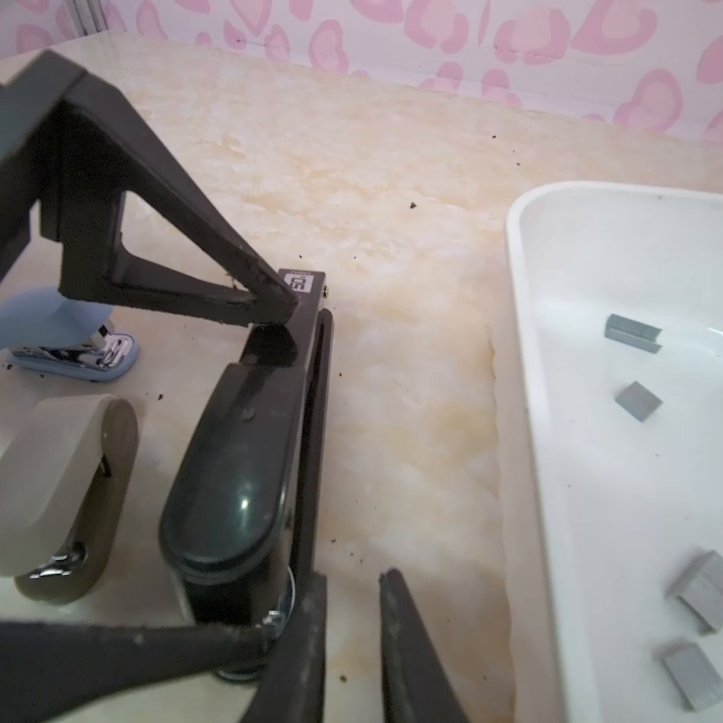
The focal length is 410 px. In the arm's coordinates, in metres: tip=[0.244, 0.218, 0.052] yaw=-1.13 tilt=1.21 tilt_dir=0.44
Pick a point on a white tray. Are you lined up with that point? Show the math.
White tray: at (520, 314)
Going straight down, the gripper lands at: (345, 638)
Gap right in the image ~ 0.056 m
Gap up in the image ~ 0.071 m
Image right, in the arm's axes = (cos(yaw), sin(yaw)) = (cos(-1.13), sin(-1.13)) = (0.427, -0.904)
Image up, in the arm's axes = (-sin(yaw), cos(yaw)) = (0.904, 0.427)
Move = gap right * image right + gap up * image up = 0.056 * (0.427, -0.904) + 0.071 * (0.904, 0.427) = (0.088, -0.020) m
Goal = tip + move = (0.244, 0.218) + (0.088, -0.020) = (0.332, 0.198) m
Length of the move = sqrt(0.088**2 + (-0.020)**2) = 0.090 m
Lined up (within 0.02 m)? 0.090 >= 0.02, so no
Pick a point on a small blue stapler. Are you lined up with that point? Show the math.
Small blue stapler: at (57, 341)
Going straight down, the gripper lands at: (345, 638)
Gap right in the image ~ -0.123 m
Gap up in the image ~ 0.098 m
Image right, in the arm's axes = (cos(yaw), sin(yaw)) = (cos(-1.13), sin(-1.13)) = (0.427, -0.904)
Image up, in the arm's axes = (-sin(yaw), cos(yaw)) = (0.904, 0.427)
Move = gap right * image right + gap up * image up = -0.123 * (0.427, -0.904) + 0.098 * (0.904, 0.427) = (0.036, 0.153) m
Goal = tip + move = (0.244, 0.218) + (0.036, 0.153) = (0.280, 0.371) m
Length of the move = sqrt(0.036**2 + 0.153**2) = 0.157 m
Lined up (within 0.02 m)? 0.157 >= 0.02, so no
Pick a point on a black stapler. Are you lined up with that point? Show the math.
Black stapler: at (238, 463)
Going straight down, the gripper lands at: (345, 638)
Gap right in the image ~ -0.025 m
Gap up in the image ~ 0.022 m
Image right, in the arm's axes = (cos(yaw), sin(yaw)) = (cos(-1.13), sin(-1.13)) = (0.427, -0.904)
Image up, in the arm's axes = (-sin(yaw), cos(yaw)) = (0.904, 0.427)
Move = gap right * image right + gap up * image up = -0.025 * (0.427, -0.904) + 0.022 * (0.904, 0.427) = (0.009, 0.032) m
Goal = tip + move = (0.244, 0.218) + (0.009, 0.032) = (0.253, 0.250) m
Length of the move = sqrt(0.009**2 + 0.032**2) = 0.033 m
Lined up (within 0.02 m)? 0.033 >= 0.02, so no
